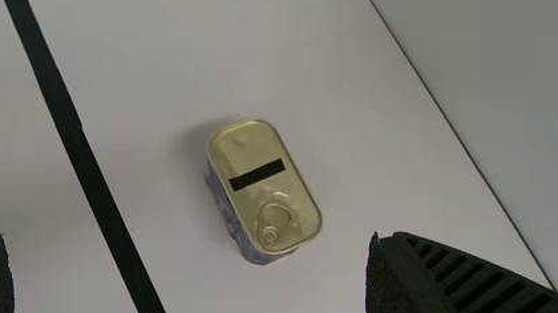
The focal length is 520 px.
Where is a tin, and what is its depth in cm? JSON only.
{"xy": [262, 196], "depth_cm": 37.3}
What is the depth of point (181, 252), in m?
0.40
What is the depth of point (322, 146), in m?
0.45
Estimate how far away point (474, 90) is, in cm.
43.6
